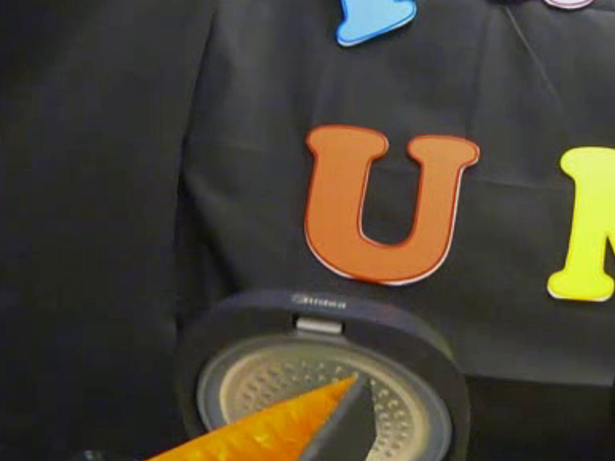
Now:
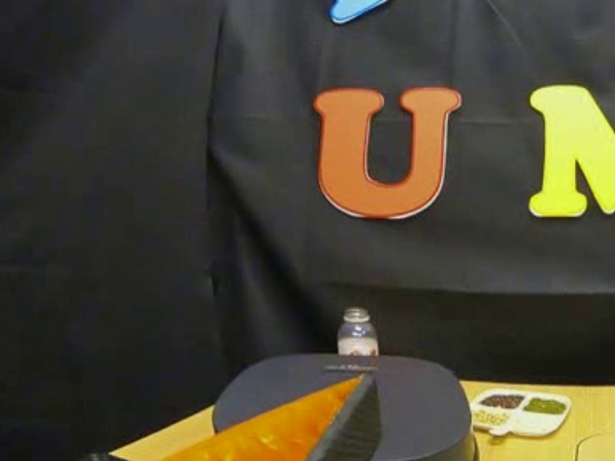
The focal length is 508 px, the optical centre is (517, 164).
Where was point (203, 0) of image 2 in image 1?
[193, 5]
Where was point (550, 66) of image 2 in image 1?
[587, 122]
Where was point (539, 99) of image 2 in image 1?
[571, 161]
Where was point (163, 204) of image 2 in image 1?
[125, 239]
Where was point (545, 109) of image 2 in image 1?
[578, 174]
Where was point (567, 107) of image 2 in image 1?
[604, 174]
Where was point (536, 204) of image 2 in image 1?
[556, 284]
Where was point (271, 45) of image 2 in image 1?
[265, 64]
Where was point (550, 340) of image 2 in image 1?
[551, 433]
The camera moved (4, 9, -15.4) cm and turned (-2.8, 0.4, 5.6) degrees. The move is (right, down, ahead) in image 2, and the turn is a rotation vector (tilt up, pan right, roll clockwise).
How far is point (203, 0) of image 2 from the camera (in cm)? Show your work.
Same point in image 1: (193, 5)
Lens distortion: too large to triangulate
Estimated depth ~ 94.6 cm
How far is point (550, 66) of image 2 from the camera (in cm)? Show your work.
Same point in image 1: (587, 122)
Lens distortion: too large to triangulate
Estimated depth ~ 103.7 cm
